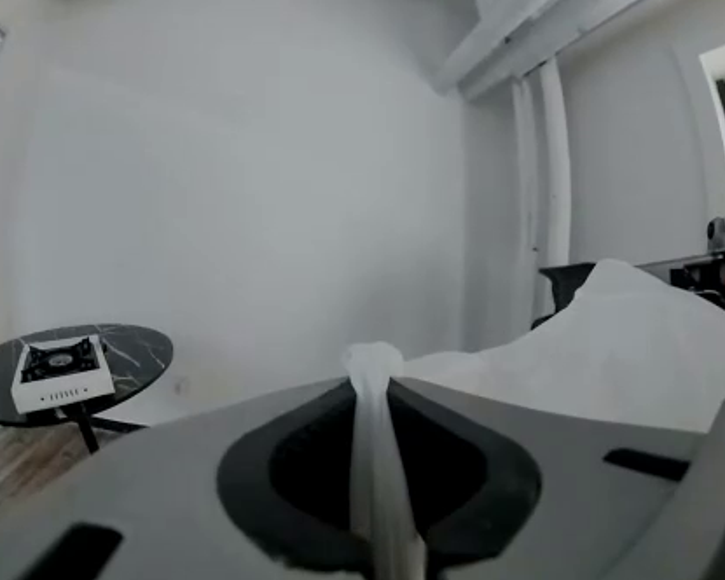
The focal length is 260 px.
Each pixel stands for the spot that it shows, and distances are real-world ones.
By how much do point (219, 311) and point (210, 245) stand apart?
31.7cm

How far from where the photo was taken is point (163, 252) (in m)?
1.073

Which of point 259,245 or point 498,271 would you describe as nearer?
point 259,245

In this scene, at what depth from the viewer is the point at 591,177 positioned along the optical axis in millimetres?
900

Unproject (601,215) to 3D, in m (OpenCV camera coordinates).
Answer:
(1.061, -0.290, 0.889)

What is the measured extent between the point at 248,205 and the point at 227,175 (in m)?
0.177

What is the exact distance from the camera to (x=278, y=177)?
1127mm

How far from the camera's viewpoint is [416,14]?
108.5 cm

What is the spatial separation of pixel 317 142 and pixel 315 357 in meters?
1.063

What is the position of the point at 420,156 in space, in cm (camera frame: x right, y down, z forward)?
(30.7, -70.1, 125.4)

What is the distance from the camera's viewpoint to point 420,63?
1.156 m

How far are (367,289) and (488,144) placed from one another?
112.8 cm

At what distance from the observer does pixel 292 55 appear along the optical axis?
1012 millimetres

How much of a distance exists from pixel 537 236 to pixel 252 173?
1.351 metres

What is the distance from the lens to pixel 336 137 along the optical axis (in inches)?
45.15

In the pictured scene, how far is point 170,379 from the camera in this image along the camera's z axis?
118.2cm

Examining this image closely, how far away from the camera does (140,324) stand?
110.6 centimetres

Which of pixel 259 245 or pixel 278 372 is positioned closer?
pixel 259 245

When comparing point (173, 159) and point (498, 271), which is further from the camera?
point (498, 271)

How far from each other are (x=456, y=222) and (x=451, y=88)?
2.556 feet

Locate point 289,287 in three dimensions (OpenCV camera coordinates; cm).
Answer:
(-34.8, -0.8, 123.1)
